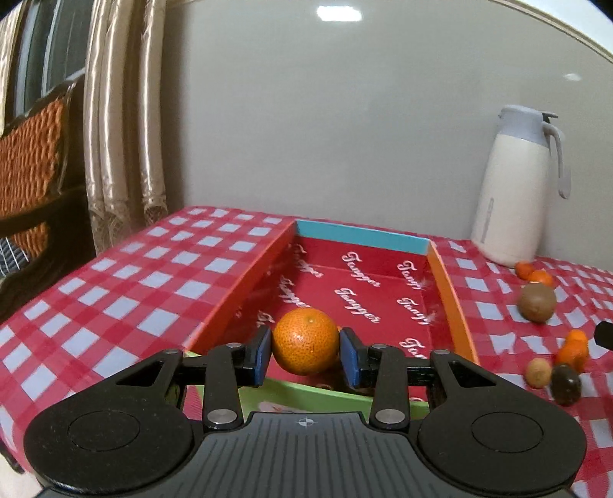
Range to the point at (245, 234), in millimeters?
457 mm
Where along the depth axis is the point at (444, 178), counting from the camera, in millimeters?
491 mm
Which is the far one, the point at (240, 66) or the point at (503, 182)?
the point at (240, 66)
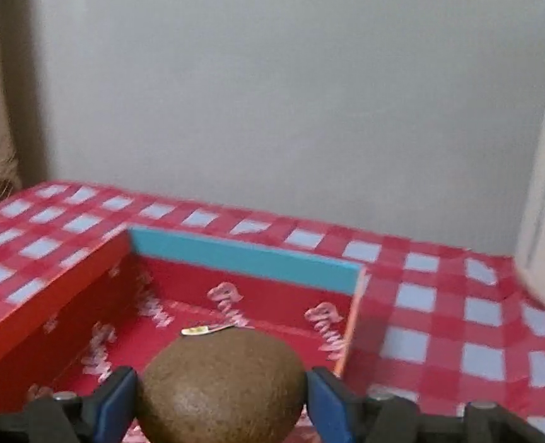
Range to the point at (175, 40), in millimeters?
522 mm
Where along the depth axis is the point at (359, 366), counting from the camera, in millimeters?
285 mm
Which is the far one, the point at (332, 186) or the point at (82, 247)?
the point at (332, 186)
